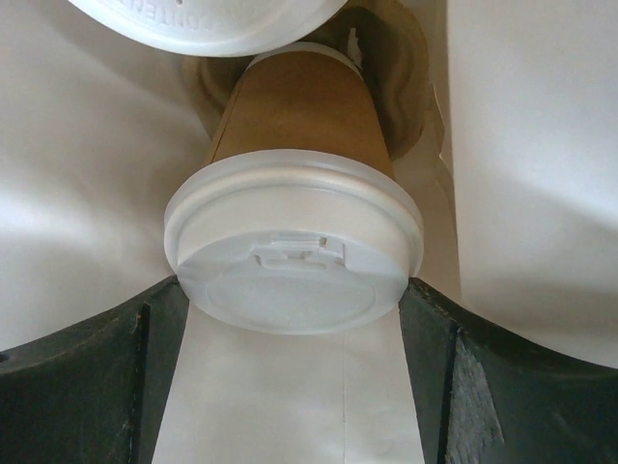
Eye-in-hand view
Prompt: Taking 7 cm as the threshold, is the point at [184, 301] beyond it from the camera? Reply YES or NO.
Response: YES

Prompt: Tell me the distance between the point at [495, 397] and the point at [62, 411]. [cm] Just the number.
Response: 7.6

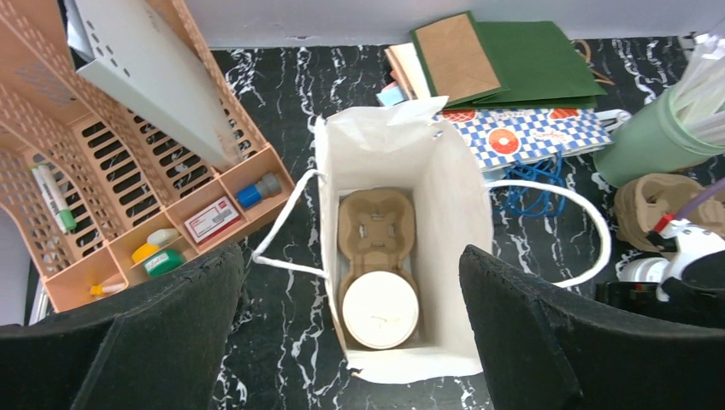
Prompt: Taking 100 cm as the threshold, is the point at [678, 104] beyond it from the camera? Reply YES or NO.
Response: NO

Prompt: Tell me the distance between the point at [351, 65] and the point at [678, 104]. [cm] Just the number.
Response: 48.2

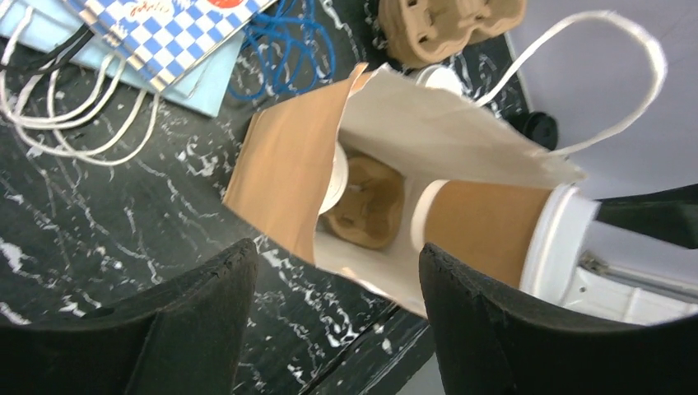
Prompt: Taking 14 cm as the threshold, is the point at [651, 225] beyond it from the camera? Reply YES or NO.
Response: YES

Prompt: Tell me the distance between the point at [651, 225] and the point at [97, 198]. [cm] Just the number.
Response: 45.7

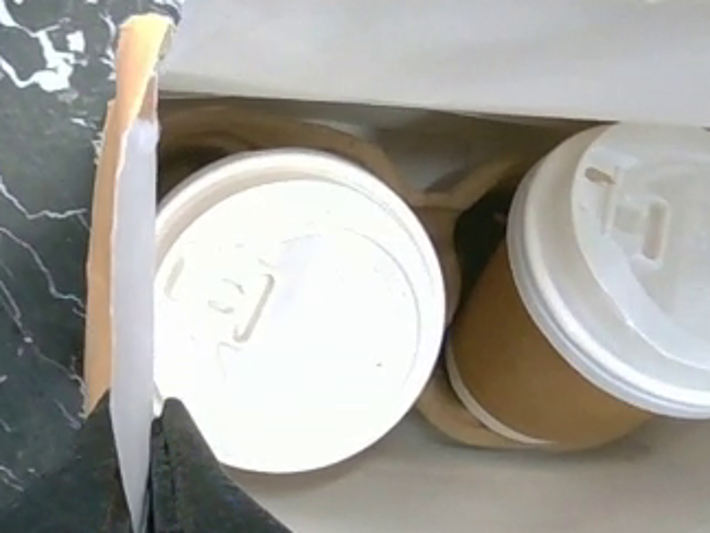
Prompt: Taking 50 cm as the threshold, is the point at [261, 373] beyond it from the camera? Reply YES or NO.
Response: NO

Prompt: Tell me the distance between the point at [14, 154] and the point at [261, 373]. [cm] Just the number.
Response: 14.7

